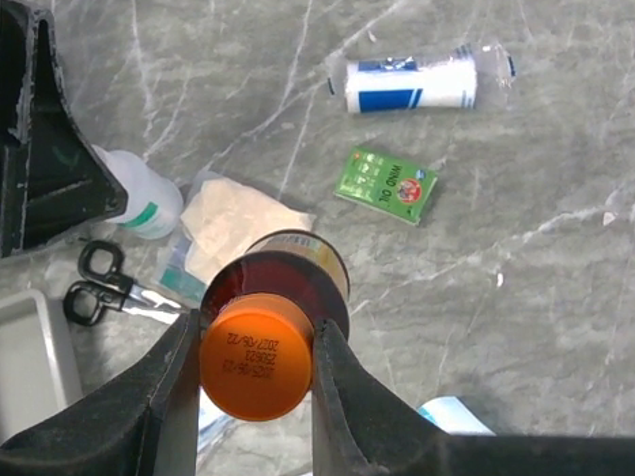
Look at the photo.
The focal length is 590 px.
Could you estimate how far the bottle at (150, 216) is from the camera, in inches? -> Looks like 15.1 in.
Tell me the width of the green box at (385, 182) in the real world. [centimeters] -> Close to 3.3 cm.
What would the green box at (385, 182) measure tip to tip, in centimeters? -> 5.6 cm, roughly.
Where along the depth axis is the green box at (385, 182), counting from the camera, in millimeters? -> Close to 372 mm.
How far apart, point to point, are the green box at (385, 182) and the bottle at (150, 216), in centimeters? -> Straight line: 15.3 cm.
